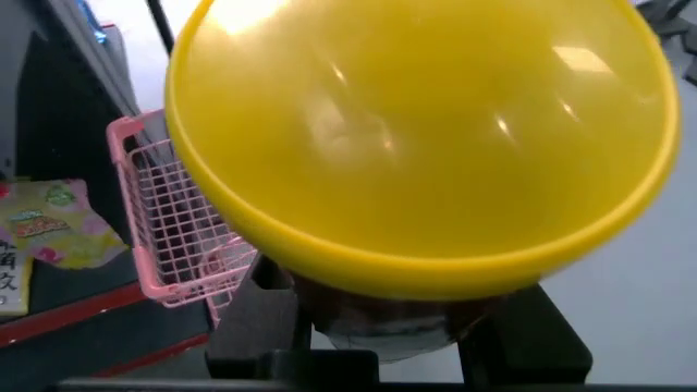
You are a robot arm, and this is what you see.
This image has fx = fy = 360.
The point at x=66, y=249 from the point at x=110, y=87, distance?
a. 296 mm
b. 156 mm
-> a
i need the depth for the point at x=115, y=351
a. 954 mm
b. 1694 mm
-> a
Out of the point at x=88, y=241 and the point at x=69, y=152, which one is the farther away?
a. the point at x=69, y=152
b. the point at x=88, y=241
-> a
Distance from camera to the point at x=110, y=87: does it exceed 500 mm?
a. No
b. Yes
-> b
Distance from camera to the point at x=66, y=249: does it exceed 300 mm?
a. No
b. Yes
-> b
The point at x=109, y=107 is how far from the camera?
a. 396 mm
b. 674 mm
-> b
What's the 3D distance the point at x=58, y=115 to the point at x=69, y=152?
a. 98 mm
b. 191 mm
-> a
